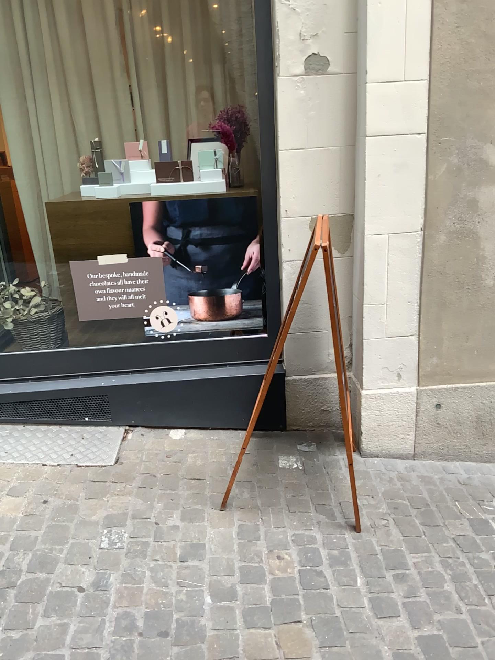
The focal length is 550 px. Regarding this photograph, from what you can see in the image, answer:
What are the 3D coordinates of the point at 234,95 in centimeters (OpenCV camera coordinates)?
(-6, -118, 285)

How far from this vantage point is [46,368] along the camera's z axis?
274 cm

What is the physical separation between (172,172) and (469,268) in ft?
4.97

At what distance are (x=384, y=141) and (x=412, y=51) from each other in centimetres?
35

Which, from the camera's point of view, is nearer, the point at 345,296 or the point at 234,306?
the point at 345,296

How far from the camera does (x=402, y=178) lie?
2.32 meters

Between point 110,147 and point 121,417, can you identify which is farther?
point 110,147

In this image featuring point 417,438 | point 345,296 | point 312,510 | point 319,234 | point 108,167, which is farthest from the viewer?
point 108,167

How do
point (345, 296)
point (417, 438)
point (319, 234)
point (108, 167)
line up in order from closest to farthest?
point (319, 234)
point (345, 296)
point (417, 438)
point (108, 167)

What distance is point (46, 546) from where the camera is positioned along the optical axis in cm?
201

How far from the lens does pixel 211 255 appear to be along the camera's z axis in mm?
2627

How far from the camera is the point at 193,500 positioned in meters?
2.31

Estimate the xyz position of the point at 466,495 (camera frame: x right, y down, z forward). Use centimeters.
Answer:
(99, 77, 245)

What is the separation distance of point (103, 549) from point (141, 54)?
94.3 inches

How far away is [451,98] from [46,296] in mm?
2363

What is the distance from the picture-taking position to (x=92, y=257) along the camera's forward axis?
8.82 feet

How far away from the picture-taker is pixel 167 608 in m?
1.79

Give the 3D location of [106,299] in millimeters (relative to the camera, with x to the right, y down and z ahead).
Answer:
(-685, -115, 2670)

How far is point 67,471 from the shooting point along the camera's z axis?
242 cm

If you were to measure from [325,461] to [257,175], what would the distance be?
1.39 meters

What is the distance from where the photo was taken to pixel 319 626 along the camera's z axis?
1.77 metres

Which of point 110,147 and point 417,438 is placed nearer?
point 417,438

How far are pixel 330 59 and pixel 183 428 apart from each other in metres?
1.85
